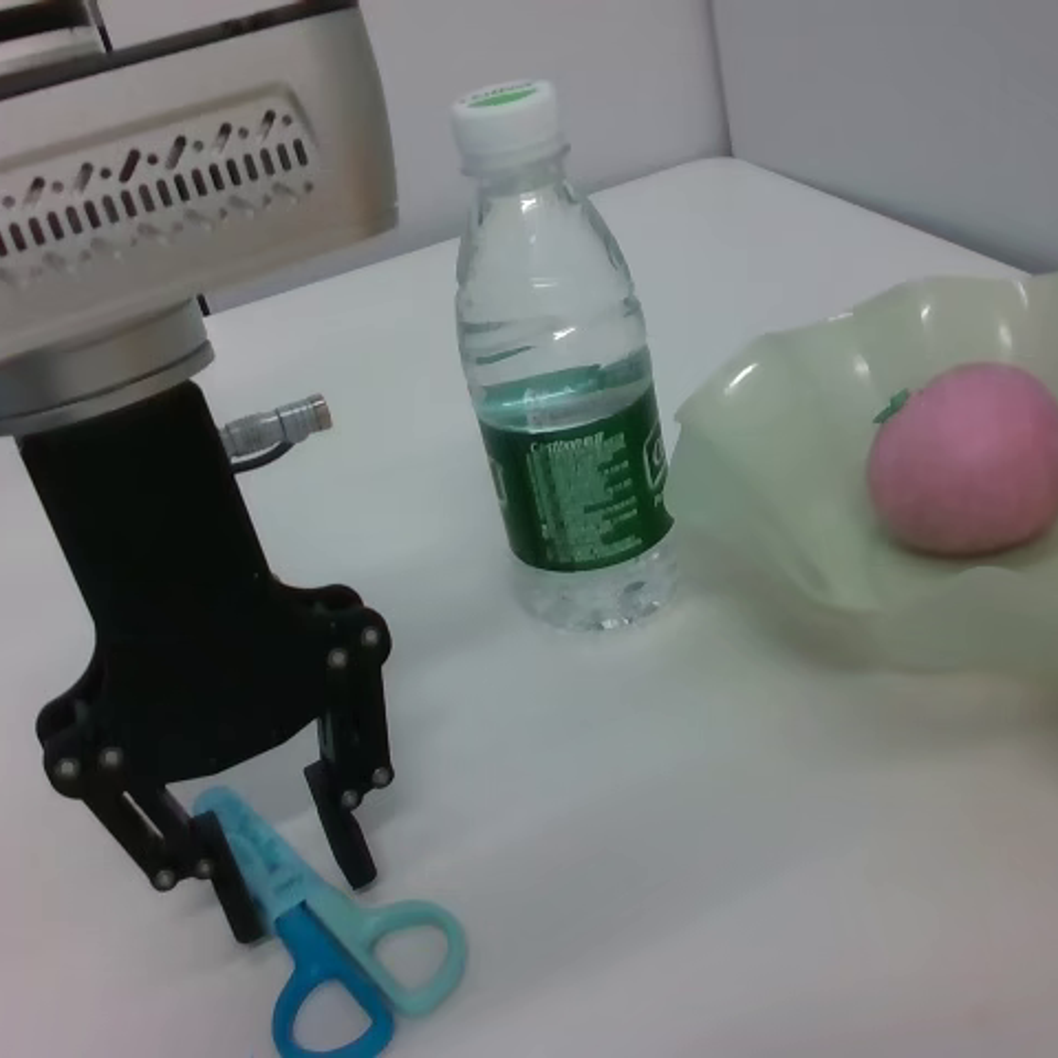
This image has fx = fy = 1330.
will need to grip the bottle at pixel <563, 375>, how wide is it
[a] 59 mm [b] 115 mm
a
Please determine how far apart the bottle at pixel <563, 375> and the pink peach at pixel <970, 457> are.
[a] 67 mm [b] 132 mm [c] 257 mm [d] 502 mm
b
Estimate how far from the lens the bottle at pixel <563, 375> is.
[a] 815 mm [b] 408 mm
b
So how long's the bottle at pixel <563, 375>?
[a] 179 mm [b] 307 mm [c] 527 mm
a
